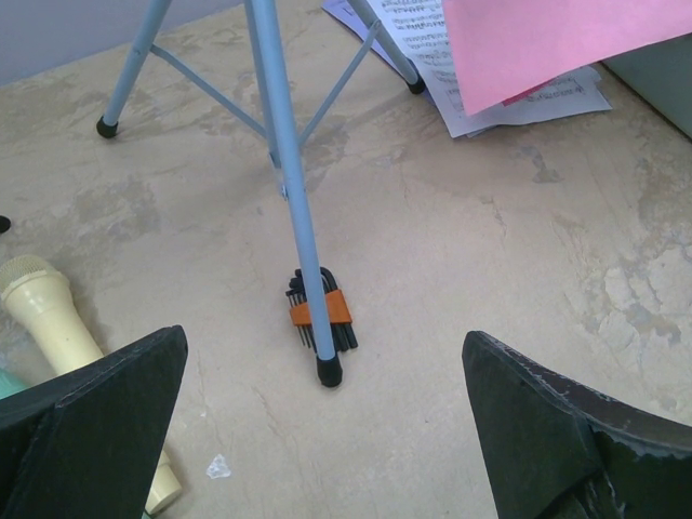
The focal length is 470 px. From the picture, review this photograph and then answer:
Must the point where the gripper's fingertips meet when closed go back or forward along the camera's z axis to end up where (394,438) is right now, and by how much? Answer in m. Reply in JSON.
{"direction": "forward", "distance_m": 0.206}

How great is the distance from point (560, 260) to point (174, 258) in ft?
1.19

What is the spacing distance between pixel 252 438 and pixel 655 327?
0.36 m

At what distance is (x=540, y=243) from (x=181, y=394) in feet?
1.15

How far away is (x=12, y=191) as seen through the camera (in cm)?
46.9

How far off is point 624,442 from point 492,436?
58 millimetres

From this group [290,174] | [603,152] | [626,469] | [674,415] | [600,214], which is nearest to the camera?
[626,469]

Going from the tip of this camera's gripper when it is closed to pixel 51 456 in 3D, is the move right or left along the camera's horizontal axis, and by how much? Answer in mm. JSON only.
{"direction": "left", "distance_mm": 44}

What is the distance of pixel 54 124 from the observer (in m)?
0.52

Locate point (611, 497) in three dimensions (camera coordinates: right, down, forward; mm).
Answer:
(38, 34, 66)

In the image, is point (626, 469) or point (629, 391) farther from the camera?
point (629, 391)

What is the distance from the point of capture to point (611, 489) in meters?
0.07

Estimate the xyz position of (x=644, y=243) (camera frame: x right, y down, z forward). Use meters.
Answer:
(0.291, -0.015, 0.450)

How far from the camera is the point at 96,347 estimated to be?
36.7 centimetres

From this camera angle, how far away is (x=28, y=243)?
1.434 ft

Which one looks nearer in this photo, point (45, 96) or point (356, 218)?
point (356, 218)

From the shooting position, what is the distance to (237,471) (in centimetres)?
34.0

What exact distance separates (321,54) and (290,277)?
0.32 metres

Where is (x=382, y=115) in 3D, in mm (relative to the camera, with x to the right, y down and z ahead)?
(42, -165, 535)

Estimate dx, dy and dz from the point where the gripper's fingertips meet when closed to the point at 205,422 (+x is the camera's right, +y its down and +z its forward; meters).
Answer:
(-0.101, 0.100, 0.209)

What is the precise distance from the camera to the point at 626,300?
0.42 meters

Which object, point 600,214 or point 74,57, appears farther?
point 74,57

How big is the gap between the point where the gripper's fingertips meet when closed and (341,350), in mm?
246

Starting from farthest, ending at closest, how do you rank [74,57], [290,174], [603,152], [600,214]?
1. [74,57]
2. [603,152]
3. [600,214]
4. [290,174]

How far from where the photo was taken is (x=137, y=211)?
45.9 centimetres

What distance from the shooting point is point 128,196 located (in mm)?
469

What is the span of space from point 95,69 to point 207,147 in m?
0.20
